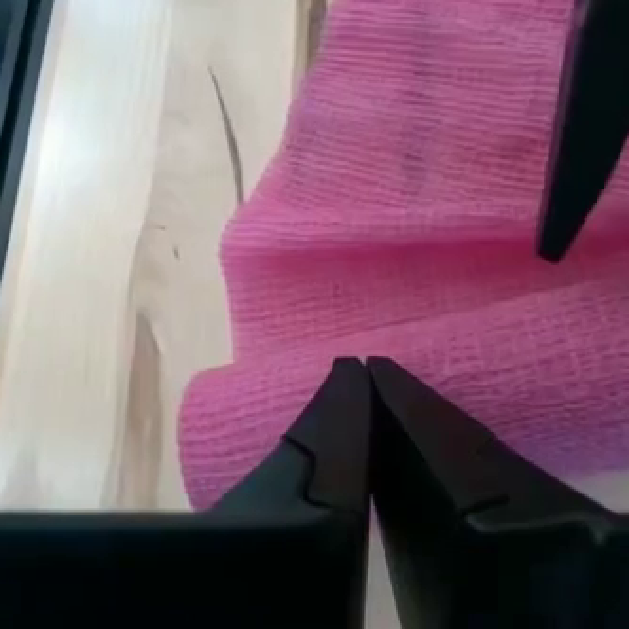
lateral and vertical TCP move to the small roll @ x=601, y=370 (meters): right by 0.037 / up by 0.007
